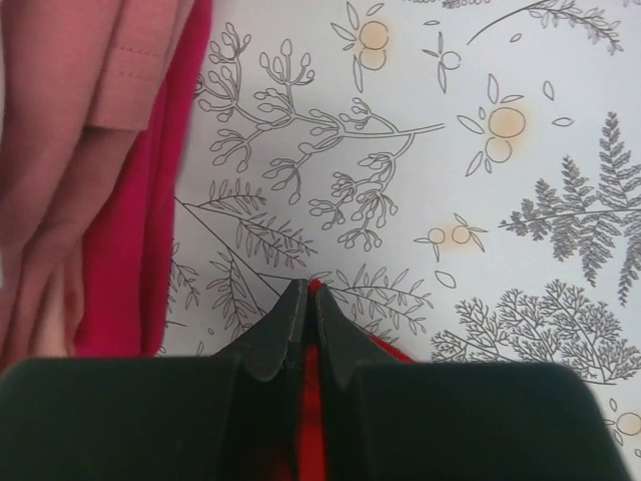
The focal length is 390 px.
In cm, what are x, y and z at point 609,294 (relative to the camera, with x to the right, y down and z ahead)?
(10.9, 1.8, 14.2)

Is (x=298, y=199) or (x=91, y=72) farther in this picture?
(x=298, y=199)

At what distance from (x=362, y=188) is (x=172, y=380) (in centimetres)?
12.4

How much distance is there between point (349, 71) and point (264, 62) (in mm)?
32

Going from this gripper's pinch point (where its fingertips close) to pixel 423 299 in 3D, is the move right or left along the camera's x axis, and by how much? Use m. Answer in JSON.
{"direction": "right", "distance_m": 0.043}

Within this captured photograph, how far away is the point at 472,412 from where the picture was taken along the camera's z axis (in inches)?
1.19

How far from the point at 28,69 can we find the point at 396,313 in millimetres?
133

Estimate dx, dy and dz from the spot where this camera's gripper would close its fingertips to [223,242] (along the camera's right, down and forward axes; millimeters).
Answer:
(-34, -19, 5)

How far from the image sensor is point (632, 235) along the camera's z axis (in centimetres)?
13.9

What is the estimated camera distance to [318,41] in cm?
14.5

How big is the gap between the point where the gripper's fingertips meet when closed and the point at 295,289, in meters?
0.017

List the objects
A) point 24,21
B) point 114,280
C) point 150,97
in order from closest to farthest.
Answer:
point 24,21 → point 150,97 → point 114,280

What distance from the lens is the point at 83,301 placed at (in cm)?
13.3

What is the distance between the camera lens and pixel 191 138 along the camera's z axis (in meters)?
0.153

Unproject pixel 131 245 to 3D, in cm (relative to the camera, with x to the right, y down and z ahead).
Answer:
(-6.1, 0.0, 13.2)

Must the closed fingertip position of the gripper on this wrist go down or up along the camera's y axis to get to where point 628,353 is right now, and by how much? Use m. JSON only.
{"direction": "down", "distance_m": 0.022}

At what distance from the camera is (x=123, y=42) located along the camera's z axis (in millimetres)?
99

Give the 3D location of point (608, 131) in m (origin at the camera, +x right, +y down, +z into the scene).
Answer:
(0.105, -0.040, 0.137)

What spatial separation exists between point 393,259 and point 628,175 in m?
0.088

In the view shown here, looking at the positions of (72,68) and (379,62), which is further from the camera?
(379,62)

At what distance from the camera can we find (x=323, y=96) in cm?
14.6

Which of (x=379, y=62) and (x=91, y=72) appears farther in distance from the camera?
(x=379, y=62)

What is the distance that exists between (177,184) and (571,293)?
0.507ft

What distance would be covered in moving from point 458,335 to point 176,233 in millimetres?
116

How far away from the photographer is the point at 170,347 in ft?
0.528

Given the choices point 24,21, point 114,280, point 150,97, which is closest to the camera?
point 24,21

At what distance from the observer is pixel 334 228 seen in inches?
5.90
